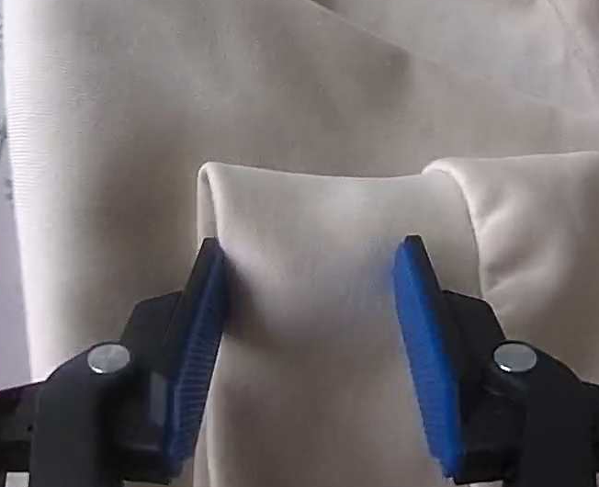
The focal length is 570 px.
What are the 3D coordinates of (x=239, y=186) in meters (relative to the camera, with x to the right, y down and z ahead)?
(-0.013, -0.012, 0.119)

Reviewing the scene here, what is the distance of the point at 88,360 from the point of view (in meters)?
0.08

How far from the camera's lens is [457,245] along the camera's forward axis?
135 millimetres

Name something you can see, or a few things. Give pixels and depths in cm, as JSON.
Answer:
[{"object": "cream jacket", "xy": [273, 46], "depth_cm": 14.6}, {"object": "sleeve", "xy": [310, 358], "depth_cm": 12.1}]

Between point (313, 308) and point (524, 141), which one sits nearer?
point (313, 308)

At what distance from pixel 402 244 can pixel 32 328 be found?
3.24 inches

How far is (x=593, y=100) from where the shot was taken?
0.719 feet

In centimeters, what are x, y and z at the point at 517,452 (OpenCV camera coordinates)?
(2.8, 2.9, 6.8)

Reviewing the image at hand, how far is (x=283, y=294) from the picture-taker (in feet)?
0.39

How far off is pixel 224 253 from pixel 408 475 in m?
0.07

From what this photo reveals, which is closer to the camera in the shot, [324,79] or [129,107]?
[129,107]

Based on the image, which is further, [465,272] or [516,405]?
[465,272]

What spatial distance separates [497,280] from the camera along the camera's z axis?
13.9 cm

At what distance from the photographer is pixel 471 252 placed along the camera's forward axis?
13.7cm

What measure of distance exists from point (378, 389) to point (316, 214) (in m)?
0.04

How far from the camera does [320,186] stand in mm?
126

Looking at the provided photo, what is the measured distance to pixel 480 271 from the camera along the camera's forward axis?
0.14 meters

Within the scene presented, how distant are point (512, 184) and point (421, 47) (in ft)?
0.25
